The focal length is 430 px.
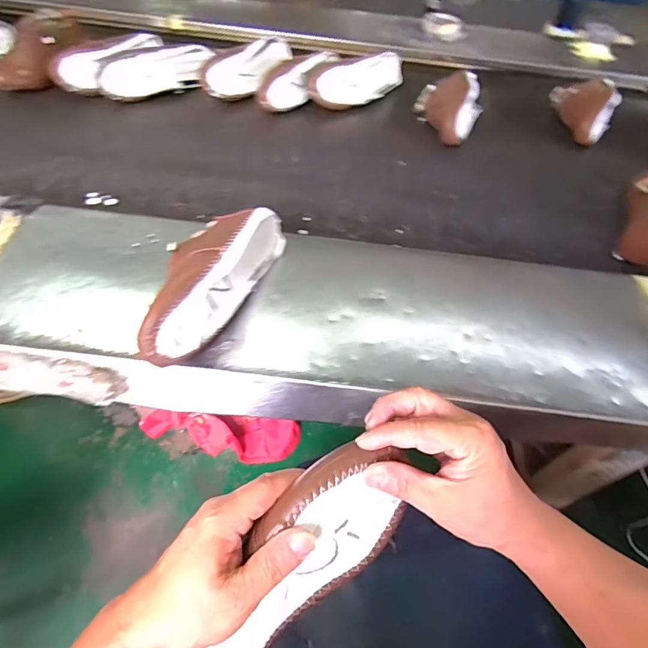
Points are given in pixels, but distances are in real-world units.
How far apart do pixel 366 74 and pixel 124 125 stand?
1.525 ft

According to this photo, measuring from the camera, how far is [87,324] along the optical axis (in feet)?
1.58

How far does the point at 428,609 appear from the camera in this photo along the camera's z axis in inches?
18.69

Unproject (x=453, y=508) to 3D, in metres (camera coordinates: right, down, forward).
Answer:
(0.086, 0.123, 0.287)

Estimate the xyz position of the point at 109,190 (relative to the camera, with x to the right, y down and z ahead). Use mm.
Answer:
(-323, -201, 650)

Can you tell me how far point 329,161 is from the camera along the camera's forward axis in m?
0.73

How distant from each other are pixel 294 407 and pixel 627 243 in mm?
569

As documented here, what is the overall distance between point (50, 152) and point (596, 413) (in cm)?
84.3

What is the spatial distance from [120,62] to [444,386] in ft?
2.60

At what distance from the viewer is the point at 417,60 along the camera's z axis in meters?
0.93

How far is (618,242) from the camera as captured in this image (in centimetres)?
66.2

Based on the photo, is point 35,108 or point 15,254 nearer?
point 15,254

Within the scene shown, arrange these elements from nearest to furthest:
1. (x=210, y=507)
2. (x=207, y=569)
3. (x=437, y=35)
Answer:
1. (x=207, y=569)
2. (x=210, y=507)
3. (x=437, y=35)

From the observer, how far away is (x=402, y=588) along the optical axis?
489 mm

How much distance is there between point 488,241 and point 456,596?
46.5 centimetres

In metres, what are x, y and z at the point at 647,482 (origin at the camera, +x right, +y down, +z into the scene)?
(0.777, 0.380, 1.036)

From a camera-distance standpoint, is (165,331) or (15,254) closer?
(165,331)

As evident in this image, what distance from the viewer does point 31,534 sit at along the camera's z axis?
0.95m

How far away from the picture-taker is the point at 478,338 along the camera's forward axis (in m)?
0.49

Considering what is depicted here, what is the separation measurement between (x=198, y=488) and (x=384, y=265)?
750mm

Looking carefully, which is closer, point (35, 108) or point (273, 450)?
point (35, 108)

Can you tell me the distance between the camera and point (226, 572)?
27.6cm

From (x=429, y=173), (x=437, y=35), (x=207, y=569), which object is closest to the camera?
(x=207, y=569)
